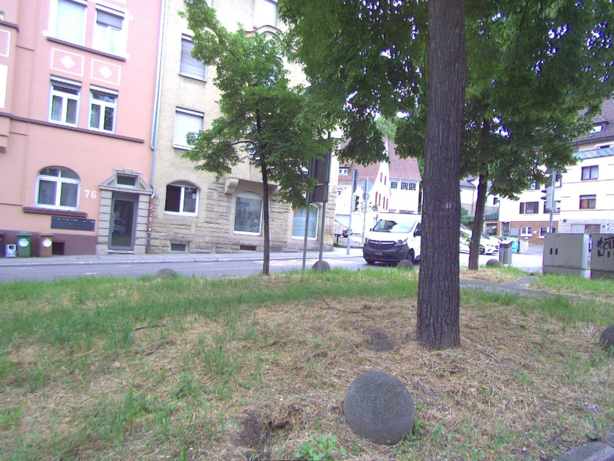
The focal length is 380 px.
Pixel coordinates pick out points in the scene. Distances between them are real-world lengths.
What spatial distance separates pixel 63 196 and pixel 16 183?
5.19ft

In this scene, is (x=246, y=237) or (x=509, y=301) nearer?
(x=509, y=301)

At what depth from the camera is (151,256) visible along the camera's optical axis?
14474 millimetres

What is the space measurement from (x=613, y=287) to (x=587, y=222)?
40.3 m

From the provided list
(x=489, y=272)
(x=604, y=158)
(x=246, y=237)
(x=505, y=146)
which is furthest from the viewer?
(x=604, y=158)

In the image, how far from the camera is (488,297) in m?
6.51

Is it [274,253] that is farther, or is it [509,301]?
[274,253]

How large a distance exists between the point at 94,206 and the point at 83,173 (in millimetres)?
1331

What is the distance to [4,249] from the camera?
43.8 ft

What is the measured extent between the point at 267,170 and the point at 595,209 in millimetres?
45363

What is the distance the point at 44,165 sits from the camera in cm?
1498

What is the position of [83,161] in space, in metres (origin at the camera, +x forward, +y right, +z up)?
(15.15, -9.14, 2.71)

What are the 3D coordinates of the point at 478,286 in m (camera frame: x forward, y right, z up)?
(8.42, 3.74, -1.19)

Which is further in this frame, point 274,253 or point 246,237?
point 246,237

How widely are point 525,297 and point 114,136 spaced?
15783mm

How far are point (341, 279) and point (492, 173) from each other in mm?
5726

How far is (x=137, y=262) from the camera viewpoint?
13222 millimetres

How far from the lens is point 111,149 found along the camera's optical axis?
15.7m

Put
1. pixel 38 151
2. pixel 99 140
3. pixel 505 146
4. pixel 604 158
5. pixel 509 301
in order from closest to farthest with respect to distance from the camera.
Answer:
1. pixel 509 301
2. pixel 505 146
3. pixel 38 151
4. pixel 99 140
5. pixel 604 158

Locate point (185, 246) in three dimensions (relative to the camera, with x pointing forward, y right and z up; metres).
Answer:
(17.60, -5.73, -0.73)

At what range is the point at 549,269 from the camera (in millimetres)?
11602

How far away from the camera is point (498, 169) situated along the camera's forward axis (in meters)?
10.6

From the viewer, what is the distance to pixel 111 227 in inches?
631
